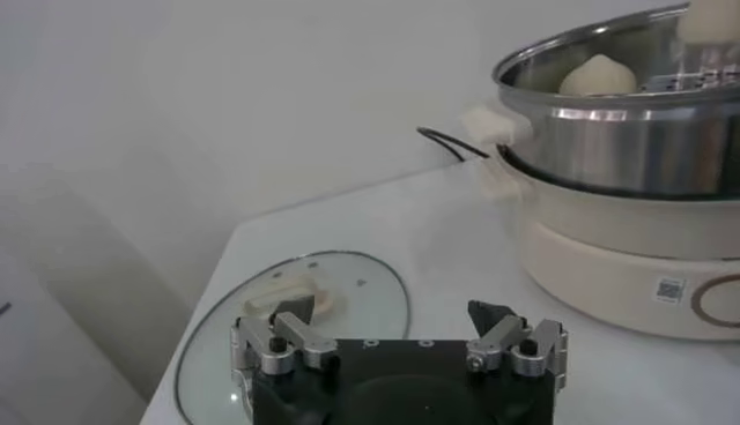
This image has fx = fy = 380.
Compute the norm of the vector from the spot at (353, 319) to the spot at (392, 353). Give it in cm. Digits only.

28.3

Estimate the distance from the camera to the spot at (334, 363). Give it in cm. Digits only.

15.1

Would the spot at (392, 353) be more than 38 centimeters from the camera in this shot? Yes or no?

no

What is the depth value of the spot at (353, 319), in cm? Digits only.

43.3

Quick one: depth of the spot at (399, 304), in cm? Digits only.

43.6

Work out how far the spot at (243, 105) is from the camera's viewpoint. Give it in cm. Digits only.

64.6

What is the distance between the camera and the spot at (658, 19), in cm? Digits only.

41.4

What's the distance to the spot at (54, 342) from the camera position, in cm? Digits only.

64.3

